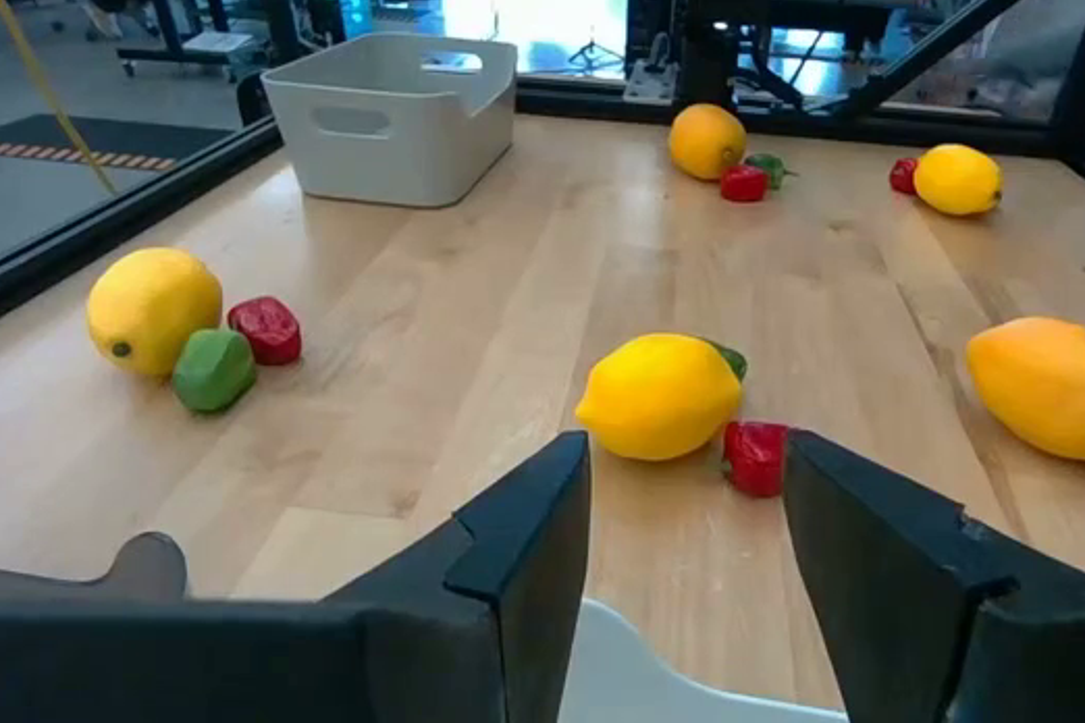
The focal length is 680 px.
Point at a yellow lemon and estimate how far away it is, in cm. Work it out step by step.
Pixel: (957, 179)
Endpoints: (958, 146), (958, 215)
Span in the image = 215 - 146 = 69 px
True span ≈ 5.3 cm
Distance = focal length · true span / span in the image = 680 · 5.3 / 69 = 52.2 cm
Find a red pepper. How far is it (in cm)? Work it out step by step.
Pixel: (262, 318)
Endpoints: (248, 301), (290, 360)
Span in the image = √((290 - 248)² + (360 - 301)²) = 72 px
True span ≈ 3.6 cm
Distance = focal length · true span / span in the image = 680 · 3.6 / 72 = 34.0 cm
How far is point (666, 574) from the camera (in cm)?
23.9
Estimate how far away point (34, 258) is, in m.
0.369
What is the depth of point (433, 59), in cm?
60.8
